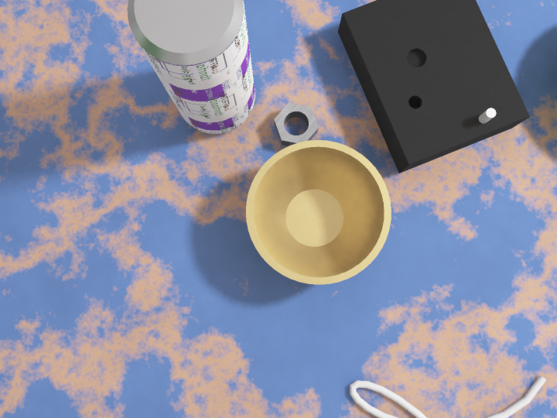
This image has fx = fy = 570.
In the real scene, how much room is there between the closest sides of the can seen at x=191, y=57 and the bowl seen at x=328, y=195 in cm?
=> 3.6
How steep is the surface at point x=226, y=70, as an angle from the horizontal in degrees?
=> 90
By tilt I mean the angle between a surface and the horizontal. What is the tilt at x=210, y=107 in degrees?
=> 90
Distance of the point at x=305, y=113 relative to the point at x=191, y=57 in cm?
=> 13.2
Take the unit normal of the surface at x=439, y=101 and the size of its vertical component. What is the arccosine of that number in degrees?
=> 0
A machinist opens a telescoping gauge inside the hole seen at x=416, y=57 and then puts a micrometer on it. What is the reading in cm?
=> 1.2
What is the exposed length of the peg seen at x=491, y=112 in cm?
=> 1.3
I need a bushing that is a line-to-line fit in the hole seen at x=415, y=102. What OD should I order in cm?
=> 0.8
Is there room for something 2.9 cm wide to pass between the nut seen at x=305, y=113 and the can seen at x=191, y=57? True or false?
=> false
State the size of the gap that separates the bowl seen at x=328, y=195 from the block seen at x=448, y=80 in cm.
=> 2.2
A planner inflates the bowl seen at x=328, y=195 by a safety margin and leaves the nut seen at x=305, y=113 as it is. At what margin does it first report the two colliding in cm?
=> 1.1
